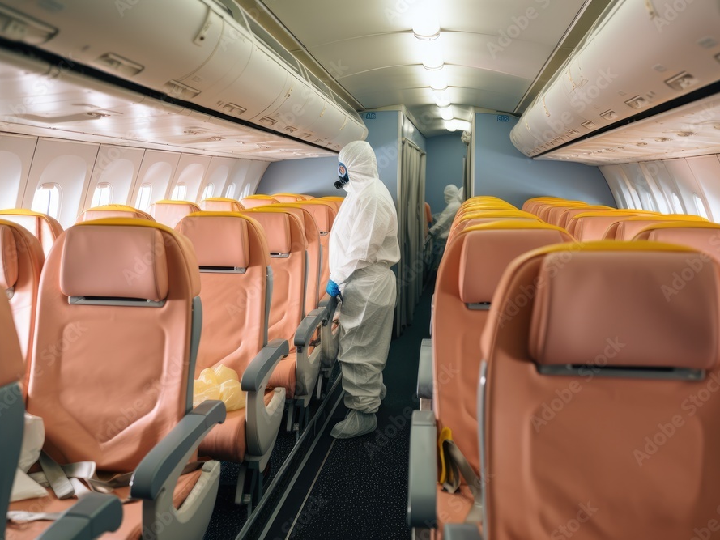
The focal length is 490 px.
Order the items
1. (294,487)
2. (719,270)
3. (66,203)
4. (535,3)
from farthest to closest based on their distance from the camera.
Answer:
(66,203) → (535,3) → (294,487) → (719,270)

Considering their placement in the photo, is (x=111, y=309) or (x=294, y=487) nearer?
(x=111, y=309)

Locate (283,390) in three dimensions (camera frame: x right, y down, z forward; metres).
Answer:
(-0.46, 0.72, 2.95)

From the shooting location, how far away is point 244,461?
250 centimetres

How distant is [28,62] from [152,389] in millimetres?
1444

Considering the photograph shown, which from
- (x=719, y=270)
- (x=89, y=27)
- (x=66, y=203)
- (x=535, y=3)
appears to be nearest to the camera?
(x=719, y=270)

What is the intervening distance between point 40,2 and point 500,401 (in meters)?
1.96

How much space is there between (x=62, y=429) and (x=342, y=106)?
21.9ft

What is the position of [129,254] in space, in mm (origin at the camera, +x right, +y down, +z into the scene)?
(-925, -62, 1955)

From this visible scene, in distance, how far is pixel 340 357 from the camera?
391 centimetres

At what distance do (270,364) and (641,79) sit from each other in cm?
257

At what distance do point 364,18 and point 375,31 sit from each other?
408 mm

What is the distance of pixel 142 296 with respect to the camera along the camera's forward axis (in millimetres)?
2018

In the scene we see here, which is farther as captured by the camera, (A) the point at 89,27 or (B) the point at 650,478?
(A) the point at 89,27

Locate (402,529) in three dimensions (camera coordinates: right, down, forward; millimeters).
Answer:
(233, 1416, 2698)

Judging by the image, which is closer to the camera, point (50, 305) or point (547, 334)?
point (547, 334)

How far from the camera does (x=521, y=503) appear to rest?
1440mm

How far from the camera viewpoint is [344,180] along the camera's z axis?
4.22 meters

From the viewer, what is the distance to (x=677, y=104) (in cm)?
300

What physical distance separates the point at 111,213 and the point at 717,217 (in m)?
6.78

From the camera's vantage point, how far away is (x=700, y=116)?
3.13m

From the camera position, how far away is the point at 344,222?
392 centimetres

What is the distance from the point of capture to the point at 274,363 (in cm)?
255
